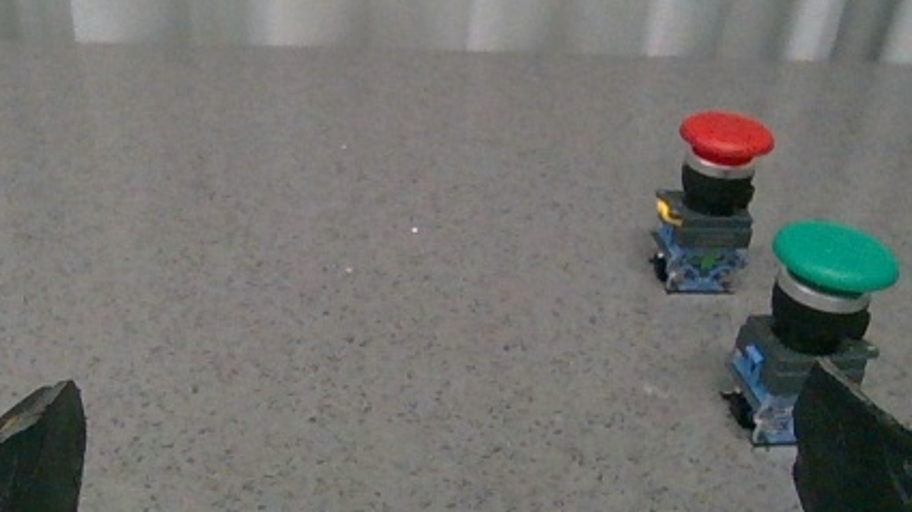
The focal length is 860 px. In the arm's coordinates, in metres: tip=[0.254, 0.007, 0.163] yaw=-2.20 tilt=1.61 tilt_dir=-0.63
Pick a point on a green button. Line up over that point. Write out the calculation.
Green button: pixel (842, 261)
Going straight down, the gripper lands: below the image
Gap right in the image ≈ 0.154 m
Gap up in the image ≈ 0.158 m
Image right, in the arm's axes = (cos(yaw), sin(yaw)) = (cos(-2.20), sin(-2.20)) = (-0.589, -0.808)
Image up, in the arm's axes = (-sin(yaw), cos(yaw)) = (0.808, -0.589)
Move = gap right · image right + gap up · image up = 0.154 · (-0.589, -0.808) + 0.158 · (0.808, -0.589) = (0.037, -0.217) m
Goal = tip + move = (0.254, 0.007) + (0.037, -0.217) = (0.291, -0.210) m
Length of the move = √(0.037² + (-0.217)²) = 0.220 m
Lined up already (within 0.02 m)? 0.220 ≥ 0.02, so no
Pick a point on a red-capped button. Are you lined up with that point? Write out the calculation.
Red-capped button: pixel (725, 138)
Going straight down, the gripper lands: below the image
Gap right in the image ≈ 0.151 m
Gap up in the image ≈ 0.250 m
Image right, in the arm's axes = (cos(yaw), sin(yaw)) = (cos(-2.20), sin(-2.20)) = (-0.589, -0.808)
Image up, in the arm's axes = (-sin(yaw), cos(yaw)) = (0.808, -0.589)
Move = gap right · image right + gap up · image up = 0.151 · (-0.589, -0.808) + 0.250 · (0.808, -0.589) = (0.113, -0.269) m
Goal = tip + move = (0.254, 0.007) + (0.113, -0.269) = (0.367, -0.262) m
Length of the move = √(0.113² + (-0.269)²) = 0.292 m
Lined up (within 0.02 m)? 0.292 ≥ 0.02, so no
